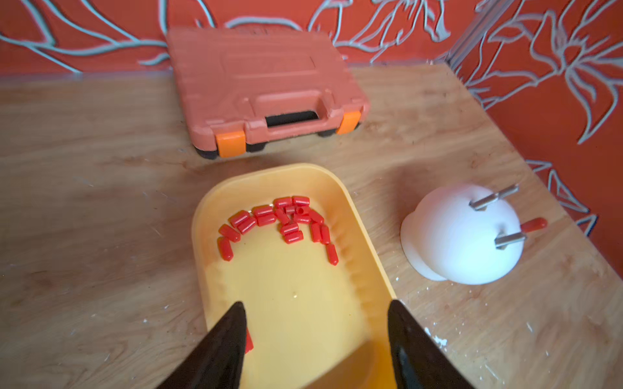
<question>How far do the arm's fingertips sit from the yellow tray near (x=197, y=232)?</question>
<answer>Around 15.0 cm.</answer>
